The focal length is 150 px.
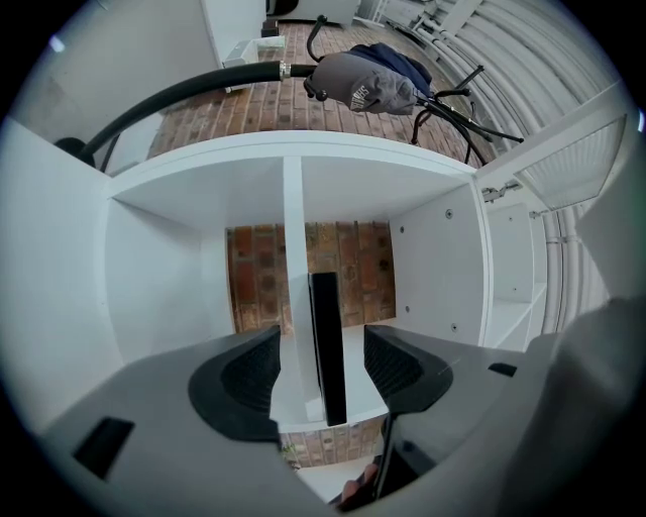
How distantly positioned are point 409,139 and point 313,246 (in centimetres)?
64.2

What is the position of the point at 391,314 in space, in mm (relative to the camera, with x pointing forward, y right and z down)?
(461, 222, 195)

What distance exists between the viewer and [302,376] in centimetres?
11.0

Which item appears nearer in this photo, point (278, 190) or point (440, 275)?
point (278, 190)

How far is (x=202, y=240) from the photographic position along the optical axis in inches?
11.55

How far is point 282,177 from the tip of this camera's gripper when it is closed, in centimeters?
15.8

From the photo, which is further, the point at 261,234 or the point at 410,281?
the point at 261,234

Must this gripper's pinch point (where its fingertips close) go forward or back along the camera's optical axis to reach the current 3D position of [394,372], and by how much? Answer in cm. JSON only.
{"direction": "back", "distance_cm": 5.1}

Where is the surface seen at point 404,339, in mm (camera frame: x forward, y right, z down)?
(64, 39, 41)

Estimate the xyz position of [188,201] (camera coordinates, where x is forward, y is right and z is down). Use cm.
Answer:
(16.6, -19.0, -7.6)

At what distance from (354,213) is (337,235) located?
13.7 centimetres

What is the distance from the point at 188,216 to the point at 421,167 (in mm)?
361

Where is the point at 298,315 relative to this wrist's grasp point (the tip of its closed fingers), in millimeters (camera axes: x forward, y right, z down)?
(1, -27, -7)

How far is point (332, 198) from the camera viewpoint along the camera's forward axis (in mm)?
231

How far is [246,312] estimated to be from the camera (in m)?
0.397

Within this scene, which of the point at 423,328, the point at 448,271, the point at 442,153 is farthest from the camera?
the point at 442,153

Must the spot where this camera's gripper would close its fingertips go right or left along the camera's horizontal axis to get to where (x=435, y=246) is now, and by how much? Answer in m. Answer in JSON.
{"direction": "right", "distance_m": 0.196}

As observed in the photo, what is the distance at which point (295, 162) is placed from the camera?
0.122 meters

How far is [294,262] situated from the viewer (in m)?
0.113

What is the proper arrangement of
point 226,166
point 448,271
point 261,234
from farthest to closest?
point 261,234 > point 448,271 > point 226,166

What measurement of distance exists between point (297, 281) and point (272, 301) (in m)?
0.343

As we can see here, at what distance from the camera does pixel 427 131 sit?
557 millimetres

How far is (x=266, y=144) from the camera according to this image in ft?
0.390

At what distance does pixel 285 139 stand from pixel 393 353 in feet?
0.588

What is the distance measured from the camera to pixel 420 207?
270mm

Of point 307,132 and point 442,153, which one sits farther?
point 442,153

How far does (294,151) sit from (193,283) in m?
0.313
